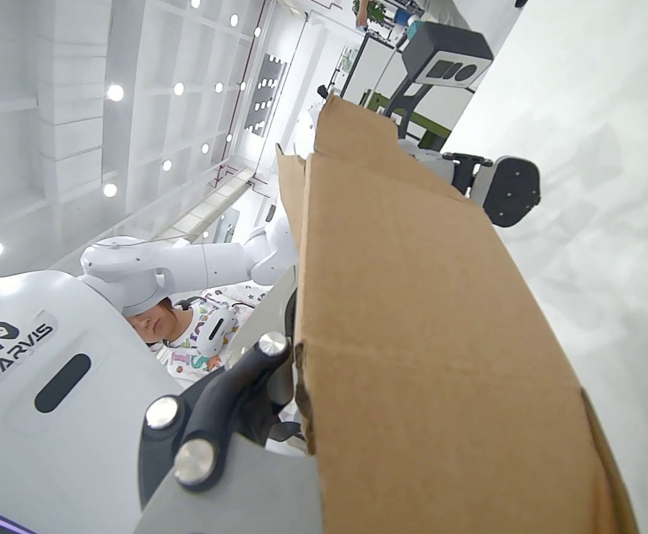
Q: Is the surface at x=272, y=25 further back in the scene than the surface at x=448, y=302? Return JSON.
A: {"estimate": true}
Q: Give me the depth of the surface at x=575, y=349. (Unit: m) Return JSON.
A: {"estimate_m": 0.21}
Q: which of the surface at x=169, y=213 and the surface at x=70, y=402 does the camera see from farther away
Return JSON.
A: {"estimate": "surface at x=169, y=213"}
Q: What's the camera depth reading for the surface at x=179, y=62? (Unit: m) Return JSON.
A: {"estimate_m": 4.40}
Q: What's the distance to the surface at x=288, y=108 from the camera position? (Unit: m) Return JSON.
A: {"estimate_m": 5.48}
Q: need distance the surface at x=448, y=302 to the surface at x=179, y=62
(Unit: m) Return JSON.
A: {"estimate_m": 5.95}
